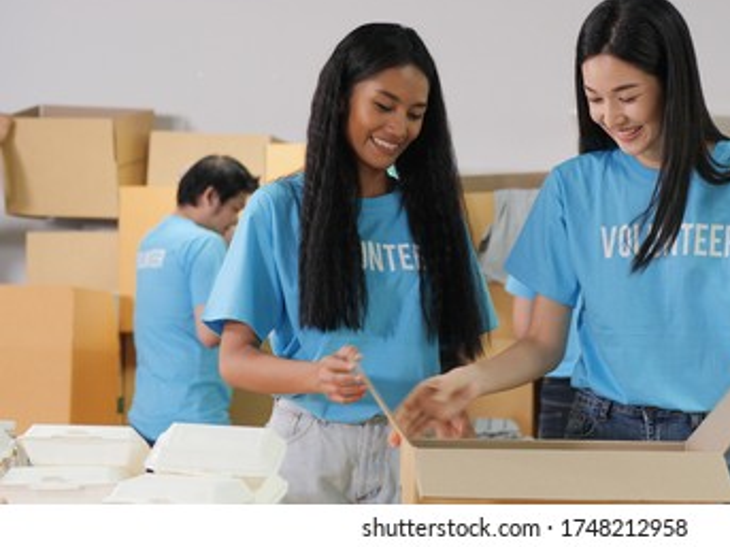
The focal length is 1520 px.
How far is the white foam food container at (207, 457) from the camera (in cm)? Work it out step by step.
Edges: (150, 450), (287, 489)
Physical span ≈ 14.4 cm
Apparent span = √((287 - 150)² + (489 - 450)²) = 142 px
Distance from the camera = focal length × physical span / apparent span = 1520 × 14.4 / 142 = 154.1 cm
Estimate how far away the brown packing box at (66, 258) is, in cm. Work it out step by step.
Edges: (25, 261), (118, 261)
Physical span ≈ 29.2 cm
Apparent span = 118 - 25 = 93 px
Distance from the camera = focal length × physical span / apparent span = 1520 × 29.2 / 93 = 477.2 cm
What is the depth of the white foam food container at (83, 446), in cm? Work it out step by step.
Edges: (17, 440), (149, 450)
Physical span ≈ 14.4 cm
Apparent span = √((149 - 17)² + (450 - 440)²) = 132 px
Distance from the camera = focal length × physical span / apparent span = 1520 × 14.4 / 132 = 165.8 cm
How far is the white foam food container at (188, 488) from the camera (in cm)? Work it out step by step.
Edges: (110, 492), (253, 492)
Physical span ≈ 13.4 cm
Apparent span = 253 - 110 = 143 px
Distance from the camera = focal length × physical span / apparent span = 1520 × 13.4 / 143 = 142.4 cm
